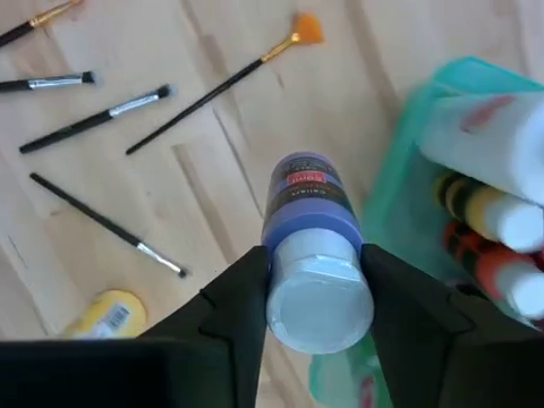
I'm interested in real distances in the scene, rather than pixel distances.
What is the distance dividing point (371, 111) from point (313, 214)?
7.78 inches

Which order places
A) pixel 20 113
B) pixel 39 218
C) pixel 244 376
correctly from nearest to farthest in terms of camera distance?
pixel 244 376 < pixel 20 113 < pixel 39 218

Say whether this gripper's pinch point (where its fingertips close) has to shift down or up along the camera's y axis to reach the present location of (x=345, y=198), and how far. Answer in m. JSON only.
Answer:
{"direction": "up", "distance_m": 0.019}

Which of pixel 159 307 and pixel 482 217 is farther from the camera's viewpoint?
pixel 159 307

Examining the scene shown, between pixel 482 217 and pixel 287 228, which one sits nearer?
pixel 287 228

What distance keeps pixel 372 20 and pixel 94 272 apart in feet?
1.002

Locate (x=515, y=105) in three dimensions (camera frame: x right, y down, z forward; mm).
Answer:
(108, -44, 157)

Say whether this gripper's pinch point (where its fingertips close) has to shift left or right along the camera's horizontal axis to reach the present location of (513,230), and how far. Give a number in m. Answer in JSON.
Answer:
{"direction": "right", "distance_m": 0.116}

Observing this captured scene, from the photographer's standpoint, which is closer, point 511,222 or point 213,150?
point 511,222

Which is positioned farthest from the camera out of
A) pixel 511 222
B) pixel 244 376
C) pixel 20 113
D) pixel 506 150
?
pixel 20 113

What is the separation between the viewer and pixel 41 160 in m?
0.304

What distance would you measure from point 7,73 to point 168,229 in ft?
0.561

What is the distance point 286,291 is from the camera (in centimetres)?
8.6

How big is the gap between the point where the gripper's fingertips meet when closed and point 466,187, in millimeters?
175

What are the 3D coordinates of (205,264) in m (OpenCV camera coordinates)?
(-0.056, 0.052, 0.318)

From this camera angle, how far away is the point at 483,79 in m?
0.207

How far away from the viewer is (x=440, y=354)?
6.2 centimetres

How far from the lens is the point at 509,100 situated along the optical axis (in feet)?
0.543

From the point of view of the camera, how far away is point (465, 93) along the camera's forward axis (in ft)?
0.701

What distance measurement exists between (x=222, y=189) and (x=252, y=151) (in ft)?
0.131

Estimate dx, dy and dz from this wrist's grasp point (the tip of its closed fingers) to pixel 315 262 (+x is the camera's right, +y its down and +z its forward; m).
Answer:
(-0.005, -0.004, -0.022)

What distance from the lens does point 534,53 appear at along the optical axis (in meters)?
0.259

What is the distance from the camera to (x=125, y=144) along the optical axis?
29.6 centimetres

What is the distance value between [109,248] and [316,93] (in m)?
0.216

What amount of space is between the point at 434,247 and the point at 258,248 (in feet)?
0.802

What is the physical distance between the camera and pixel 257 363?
0.285ft

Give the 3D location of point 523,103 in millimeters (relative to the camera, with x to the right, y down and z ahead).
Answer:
(110, -44, 153)
